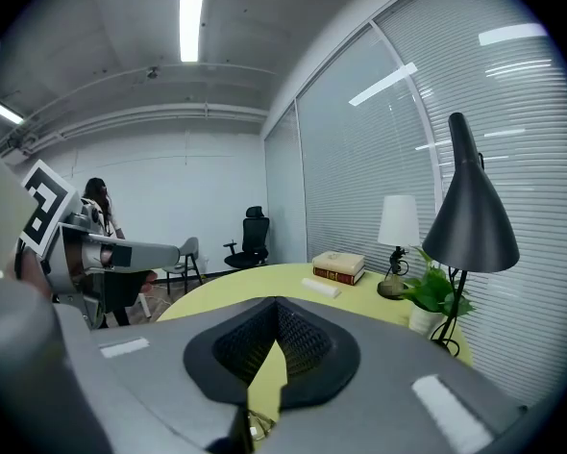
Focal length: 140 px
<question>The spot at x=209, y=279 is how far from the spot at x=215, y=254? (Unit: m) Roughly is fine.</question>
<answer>0.44 m.</answer>
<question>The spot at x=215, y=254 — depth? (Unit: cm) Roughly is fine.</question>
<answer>232 cm.</answer>
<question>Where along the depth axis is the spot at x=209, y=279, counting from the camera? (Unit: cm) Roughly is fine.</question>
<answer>222 cm.</answer>
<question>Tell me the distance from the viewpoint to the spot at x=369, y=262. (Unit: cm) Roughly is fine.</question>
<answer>85 cm.</answer>
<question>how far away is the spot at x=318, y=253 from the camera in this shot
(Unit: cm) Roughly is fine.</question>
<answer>133 cm.</answer>
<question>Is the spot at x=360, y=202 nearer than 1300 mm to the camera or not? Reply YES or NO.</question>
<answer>YES.</answer>
